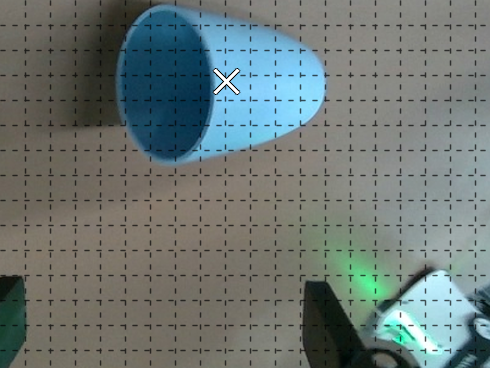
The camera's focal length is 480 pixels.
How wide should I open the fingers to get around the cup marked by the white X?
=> 0.07 m
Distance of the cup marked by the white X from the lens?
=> 0.21 m
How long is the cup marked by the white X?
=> 0.12 m
